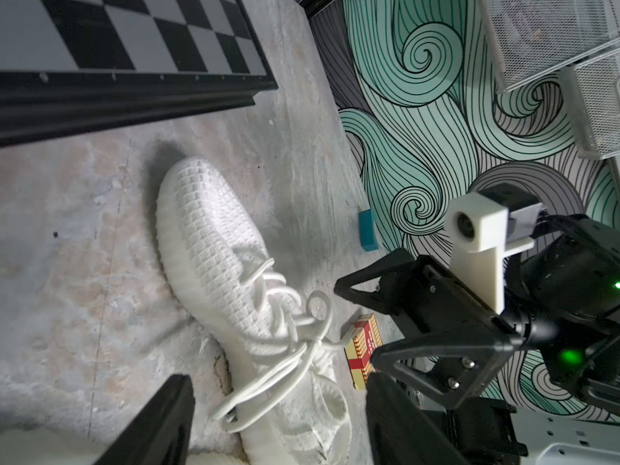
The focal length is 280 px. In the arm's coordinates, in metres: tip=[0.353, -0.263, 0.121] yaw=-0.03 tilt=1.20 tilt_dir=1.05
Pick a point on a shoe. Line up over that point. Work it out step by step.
Shoe: at (285, 407)
Where the gripper would land: (125, 388)
Gap right in the picture ≈ 0.080 m
Gap up in the picture ≈ -0.011 m
Picture right, in the arm's axes = (cos(yaw), sin(yaw)) = (cos(-0.03), sin(-0.03)) = (1.000, -0.030)
Picture up, in the arm's axes = (-sin(yaw), cos(yaw)) = (0.030, 1.000)
Move = gap right × picture right + gap up × picture up = 0.080 × (1.000, -0.030) + (-0.011) × (0.030, 1.000) = (0.080, -0.013) m
Goal = tip + move = (0.353, -0.263) + (0.080, -0.013) = (0.433, -0.276) m
Distance to move = √(0.080² + (-0.013)²) = 0.081 m
Lined up before the move (within 0.02 m)? 0.081 ≥ 0.02, so no
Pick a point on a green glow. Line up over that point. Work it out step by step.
Green glow: at (570, 357)
Where the gripper would land: (125, 388)
Gap right in the picture ≈ 0.287 m
Gap up in the picture ≈ 0.023 m
Picture right, in the arm's axes = (cos(yaw), sin(yaw)) = (cos(-0.03), sin(-0.03)) = (1.000, -0.030)
Picture up, in the arm's axes = (-sin(yaw), cos(yaw)) = (0.030, 1.000)
Move = gap right × picture right + gap up × picture up = 0.287 × (1.000, -0.030) + 0.023 × (0.030, 1.000) = (0.288, 0.014) m
Goal = tip + move = (0.353, -0.263) + (0.288, 0.014) = (0.641, -0.249) m
Distance to move = √(0.288² + 0.014²) = 0.288 m
Lined up before the move (within 0.02 m)? 0.288 ≥ 0.02, so no
